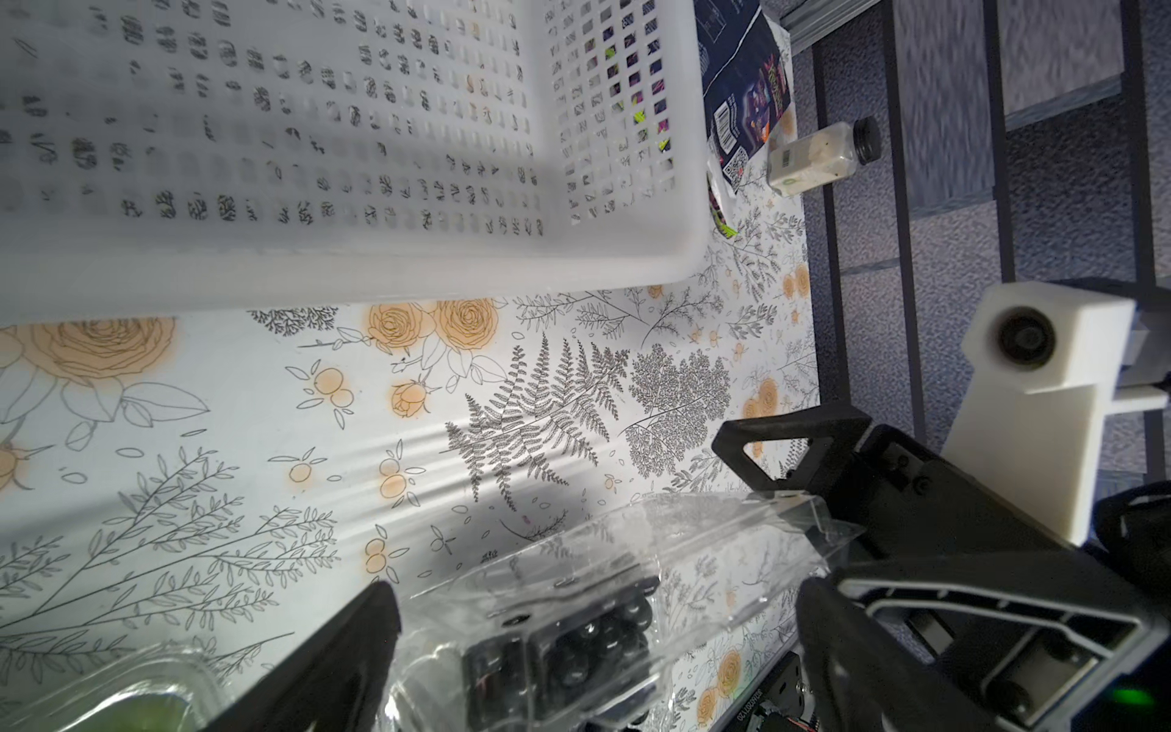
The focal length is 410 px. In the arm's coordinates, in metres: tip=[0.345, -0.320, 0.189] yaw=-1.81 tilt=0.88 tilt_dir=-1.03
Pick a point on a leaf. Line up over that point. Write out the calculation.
Leaf: pixel (164, 400)
Spot straight below the gripper: (390, 491)
Gap right in the image ≈ -0.087 m
Gap up in the image ≈ 0.045 m
Image right, in the arm's axes = (cos(yaw), sin(yaw)) = (cos(-1.81), sin(-1.81)) = (-0.237, -0.972)
Image up, in the arm's axes = (-sin(yaw), cos(yaw)) = (0.972, -0.237)
Move = gap right · image right + gap up · image up = -0.087 · (-0.237, -0.972) + 0.045 · (0.972, -0.237) = (0.064, 0.074) m
New position = tip + move = (0.345, -0.320) + (0.064, 0.074) = (0.409, -0.246) m
Length of the move = √(0.064² + 0.074²) = 0.098 m
Lined up before moving (within 0.02 m)? 0.098 ≥ 0.02, so no
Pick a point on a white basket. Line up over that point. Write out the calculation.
White basket: pixel (254, 154)
Spot straight below the gripper: (390, 491)
Gap right in the image ≈ -0.066 m
Gap up in the image ≈ 0.148 m
Image right, in the arm's axes = (cos(yaw), sin(yaw)) = (cos(-1.81), sin(-1.81)) = (-0.237, -0.972)
Image up, in the arm's axes = (-sin(yaw), cos(yaw)) = (0.972, -0.237)
Move = gap right · image right + gap up · image up = -0.066 · (-0.237, -0.972) + 0.148 · (0.972, -0.237) = (0.159, 0.029) m
New position = tip + move = (0.345, -0.320) + (0.159, 0.029) = (0.504, -0.291) m
Length of the move = √(0.159² + 0.029²) = 0.162 m
Lined up before moving (within 0.02 m)? 0.162 ≥ 0.02, so no
